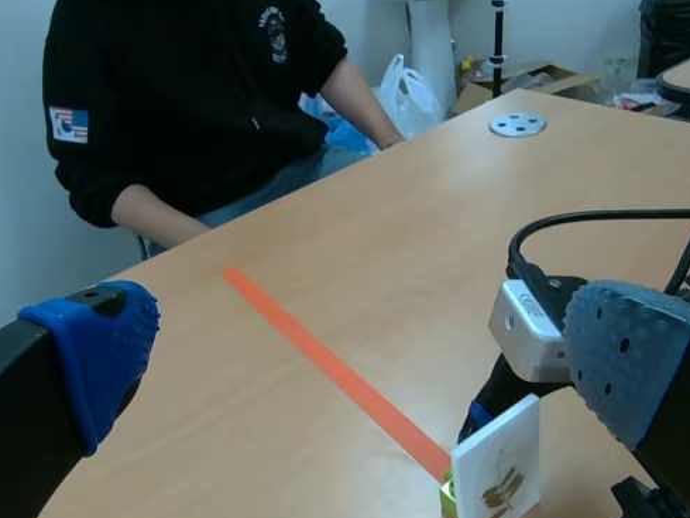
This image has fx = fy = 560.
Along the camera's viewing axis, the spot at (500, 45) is 1690 mm out.
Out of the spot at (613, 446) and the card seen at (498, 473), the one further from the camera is the spot at (613, 446).
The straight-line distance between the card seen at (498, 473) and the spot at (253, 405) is 211 mm.
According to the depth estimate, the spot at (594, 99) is 2232 mm from the camera.
